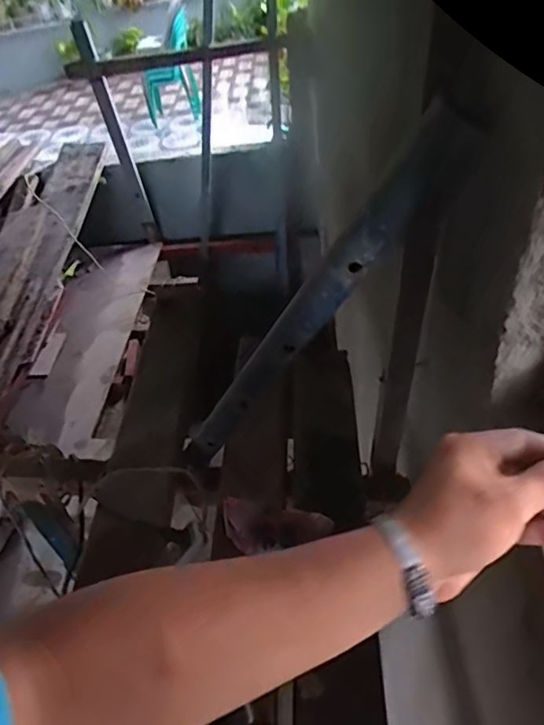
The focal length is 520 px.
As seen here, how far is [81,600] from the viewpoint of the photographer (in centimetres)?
27.0

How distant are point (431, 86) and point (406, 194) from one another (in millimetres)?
82

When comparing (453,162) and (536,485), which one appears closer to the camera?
(536,485)

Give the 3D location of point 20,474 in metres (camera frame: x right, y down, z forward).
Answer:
(-0.448, 0.199, 0.924)

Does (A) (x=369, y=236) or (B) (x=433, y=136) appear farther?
(A) (x=369, y=236)

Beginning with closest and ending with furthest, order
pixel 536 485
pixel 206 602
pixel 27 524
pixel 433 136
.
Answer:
pixel 206 602 < pixel 536 485 < pixel 433 136 < pixel 27 524

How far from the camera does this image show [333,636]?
0.283m

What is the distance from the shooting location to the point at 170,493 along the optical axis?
0.842 meters

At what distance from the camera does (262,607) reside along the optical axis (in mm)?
268

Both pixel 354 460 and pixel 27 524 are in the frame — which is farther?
pixel 27 524

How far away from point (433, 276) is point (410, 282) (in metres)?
0.024

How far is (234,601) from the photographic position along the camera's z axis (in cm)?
26.6

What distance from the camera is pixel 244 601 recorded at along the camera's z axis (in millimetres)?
267

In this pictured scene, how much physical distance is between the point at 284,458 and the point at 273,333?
0.279m

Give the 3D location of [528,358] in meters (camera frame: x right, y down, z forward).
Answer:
(0.203, -0.003, 0.411)

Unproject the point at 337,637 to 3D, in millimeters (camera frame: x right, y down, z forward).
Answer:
(36, 150, 284)

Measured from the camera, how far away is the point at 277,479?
0.841 metres

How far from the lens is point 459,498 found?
288 mm

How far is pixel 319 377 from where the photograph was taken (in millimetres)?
837

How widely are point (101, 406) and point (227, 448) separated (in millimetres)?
2148

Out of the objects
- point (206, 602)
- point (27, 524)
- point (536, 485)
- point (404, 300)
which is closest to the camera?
point (206, 602)

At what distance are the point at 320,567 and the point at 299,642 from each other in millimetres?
39
